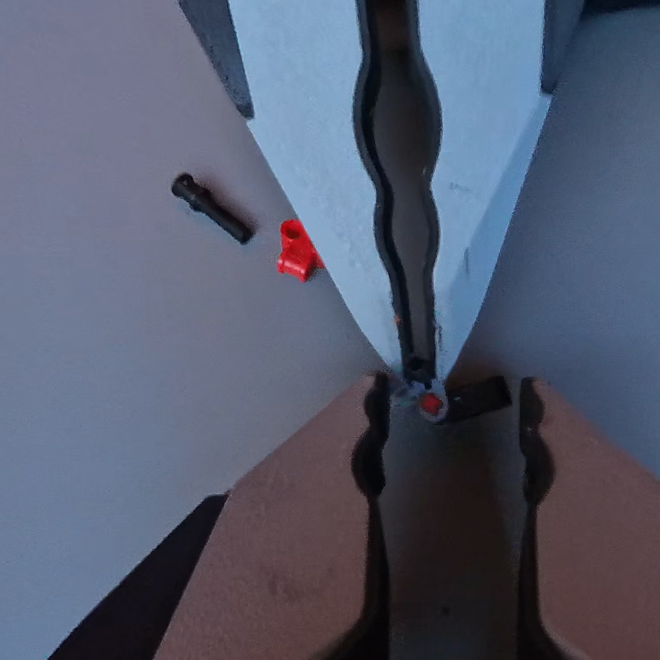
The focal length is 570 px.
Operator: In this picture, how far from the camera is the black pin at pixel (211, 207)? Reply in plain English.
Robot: Seen from the camera, the black pin at pixel (211, 207) lies at a depth of 18.2 cm.
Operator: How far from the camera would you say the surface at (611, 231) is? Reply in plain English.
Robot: The surface at (611, 231) is at a depth of 19.3 cm.
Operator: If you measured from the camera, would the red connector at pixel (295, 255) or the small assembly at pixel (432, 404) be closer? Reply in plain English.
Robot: Of the red connector at pixel (295, 255) and the small assembly at pixel (432, 404), the camera is closer to the small assembly.
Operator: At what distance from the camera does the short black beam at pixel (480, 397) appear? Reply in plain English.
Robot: The distance between the lens and the short black beam at pixel (480, 397) is 15.8 cm.
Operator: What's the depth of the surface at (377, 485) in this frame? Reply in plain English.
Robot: The surface at (377, 485) has a depth from the camera of 11.4 cm.
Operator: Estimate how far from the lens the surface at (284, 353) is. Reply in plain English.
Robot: From where the picture was taken, the surface at (284, 353) is about 16.8 cm away.
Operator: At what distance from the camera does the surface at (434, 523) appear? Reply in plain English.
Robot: The surface at (434, 523) lies at roughly 14.5 cm from the camera.
